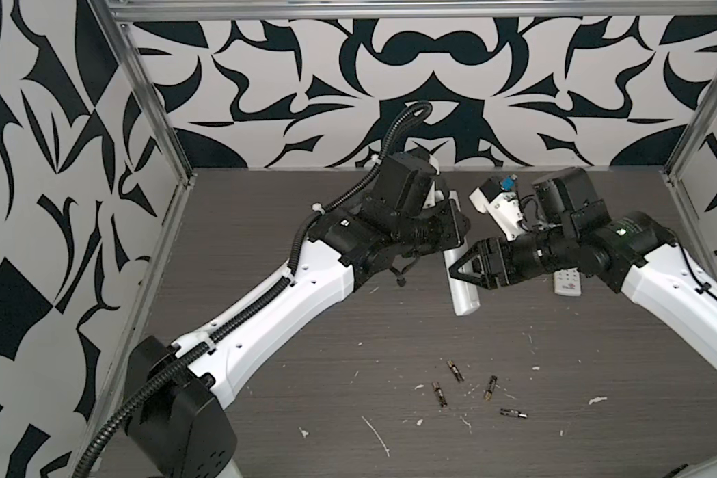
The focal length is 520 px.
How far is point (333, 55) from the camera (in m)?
1.05
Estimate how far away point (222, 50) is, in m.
1.03
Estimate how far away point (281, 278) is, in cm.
50.1
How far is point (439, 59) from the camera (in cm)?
106.3
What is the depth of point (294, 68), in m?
1.07
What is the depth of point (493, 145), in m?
1.23
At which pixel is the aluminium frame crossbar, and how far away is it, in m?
(512, 6), 0.935 m
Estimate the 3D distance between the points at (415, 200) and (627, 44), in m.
0.69
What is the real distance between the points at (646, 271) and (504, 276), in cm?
18.2
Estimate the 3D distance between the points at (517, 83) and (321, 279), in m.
0.76
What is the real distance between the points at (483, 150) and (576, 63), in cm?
28.3
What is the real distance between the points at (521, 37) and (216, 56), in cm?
61.2
